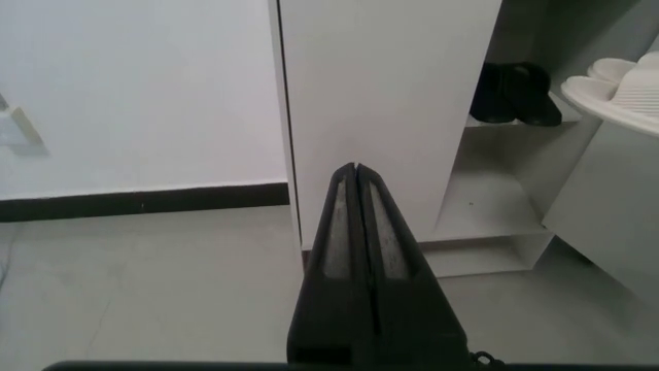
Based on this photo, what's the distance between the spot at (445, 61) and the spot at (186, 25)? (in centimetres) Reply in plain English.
~47.9 centimetres
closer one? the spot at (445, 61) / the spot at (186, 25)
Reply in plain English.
Going with the spot at (445, 61).
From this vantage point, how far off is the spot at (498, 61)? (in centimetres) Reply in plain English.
The spot at (498, 61) sits about 71.9 centimetres away.
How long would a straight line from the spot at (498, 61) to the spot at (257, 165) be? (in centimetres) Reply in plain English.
~59.6 centimetres
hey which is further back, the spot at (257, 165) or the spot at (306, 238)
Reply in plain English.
The farther one is the spot at (257, 165).
